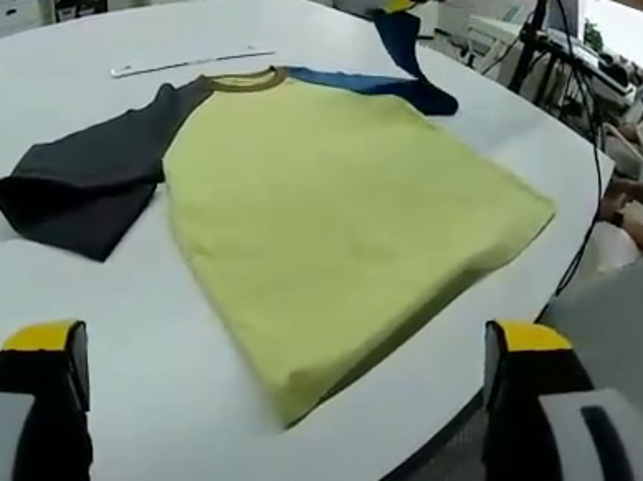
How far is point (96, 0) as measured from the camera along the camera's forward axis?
3.05 m

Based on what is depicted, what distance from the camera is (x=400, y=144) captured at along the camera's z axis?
38.3 centimetres

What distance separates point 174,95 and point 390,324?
1.205 feet

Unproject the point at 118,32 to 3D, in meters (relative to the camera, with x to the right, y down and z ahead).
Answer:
(-0.451, -0.452, 0.577)

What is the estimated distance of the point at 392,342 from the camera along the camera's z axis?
0.708 ft

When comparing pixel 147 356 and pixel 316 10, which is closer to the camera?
pixel 147 356

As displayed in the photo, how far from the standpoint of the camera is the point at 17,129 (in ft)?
0.97

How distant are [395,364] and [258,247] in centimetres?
12.6

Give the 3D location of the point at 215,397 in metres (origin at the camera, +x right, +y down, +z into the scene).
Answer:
(-0.056, 0.091, 0.177)

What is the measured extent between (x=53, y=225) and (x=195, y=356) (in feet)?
0.52

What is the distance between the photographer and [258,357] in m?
0.19

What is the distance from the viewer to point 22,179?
7.91 inches

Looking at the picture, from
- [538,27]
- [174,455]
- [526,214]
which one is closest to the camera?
[174,455]

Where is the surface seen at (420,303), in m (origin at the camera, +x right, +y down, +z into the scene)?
(0.068, 0.045, 0.232)

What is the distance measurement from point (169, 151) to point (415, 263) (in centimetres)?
24.7

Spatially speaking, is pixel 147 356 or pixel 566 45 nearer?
pixel 147 356

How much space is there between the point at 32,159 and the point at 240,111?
0.804 feet

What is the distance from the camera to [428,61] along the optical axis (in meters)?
0.68

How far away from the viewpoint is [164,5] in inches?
30.74

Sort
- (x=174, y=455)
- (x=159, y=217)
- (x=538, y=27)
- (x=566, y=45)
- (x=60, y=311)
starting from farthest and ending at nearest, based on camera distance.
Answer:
(x=538, y=27) > (x=566, y=45) > (x=159, y=217) > (x=60, y=311) > (x=174, y=455)

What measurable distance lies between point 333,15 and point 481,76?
487mm

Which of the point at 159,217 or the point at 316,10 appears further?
the point at 316,10

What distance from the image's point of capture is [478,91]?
1.949 ft
